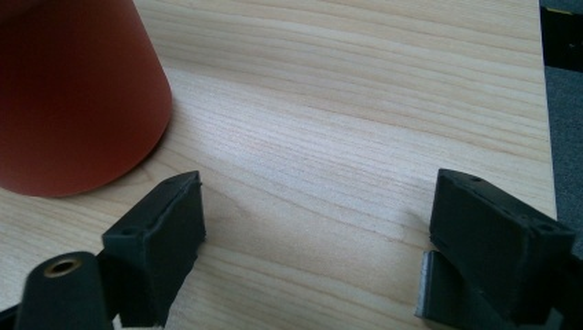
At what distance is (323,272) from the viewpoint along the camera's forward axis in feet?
0.327

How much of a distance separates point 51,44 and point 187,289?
78mm

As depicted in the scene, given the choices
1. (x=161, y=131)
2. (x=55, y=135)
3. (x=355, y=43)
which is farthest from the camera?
(x=355, y=43)

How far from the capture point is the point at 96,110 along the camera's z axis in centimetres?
9.0

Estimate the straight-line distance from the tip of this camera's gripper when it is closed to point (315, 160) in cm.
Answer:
1.2

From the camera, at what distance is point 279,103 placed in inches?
5.34

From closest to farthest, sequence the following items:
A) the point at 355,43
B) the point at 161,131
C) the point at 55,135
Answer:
1. the point at 55,135
2. the point at 161,131
3. the point at 355,43

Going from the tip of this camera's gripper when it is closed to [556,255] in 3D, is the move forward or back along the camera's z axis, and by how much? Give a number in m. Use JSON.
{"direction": "back", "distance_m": 0.055}

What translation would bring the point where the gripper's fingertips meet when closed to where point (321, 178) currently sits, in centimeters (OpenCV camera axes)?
(0.3, -0.1, 0.5)

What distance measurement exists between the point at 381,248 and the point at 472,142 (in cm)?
6.3

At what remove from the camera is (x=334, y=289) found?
3.83 inches

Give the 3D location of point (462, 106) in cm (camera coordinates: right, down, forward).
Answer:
(7.8, -2.6, 13.4)

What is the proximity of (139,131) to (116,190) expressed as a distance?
0.026 meters

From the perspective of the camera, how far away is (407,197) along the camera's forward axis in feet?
0.371

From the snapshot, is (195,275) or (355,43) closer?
(195,275)

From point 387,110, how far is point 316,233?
6.5 cm

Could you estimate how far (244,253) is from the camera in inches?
4.05

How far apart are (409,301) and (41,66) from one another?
121 millimetres

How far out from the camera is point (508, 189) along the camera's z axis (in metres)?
0.115

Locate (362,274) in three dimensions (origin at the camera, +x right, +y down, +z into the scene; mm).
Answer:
(24, 37, 99)

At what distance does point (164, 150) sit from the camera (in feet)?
0.404

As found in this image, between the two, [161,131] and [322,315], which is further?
[161,131]

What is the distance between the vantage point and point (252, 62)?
14.8 cm

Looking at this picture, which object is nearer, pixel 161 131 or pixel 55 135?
pixel 55 135

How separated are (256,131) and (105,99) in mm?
56

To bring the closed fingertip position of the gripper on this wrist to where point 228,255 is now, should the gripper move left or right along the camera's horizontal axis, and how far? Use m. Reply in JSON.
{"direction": "left", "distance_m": 0.030}

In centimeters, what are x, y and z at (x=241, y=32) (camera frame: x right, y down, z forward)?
(-2.7, -7.1, 16.0)
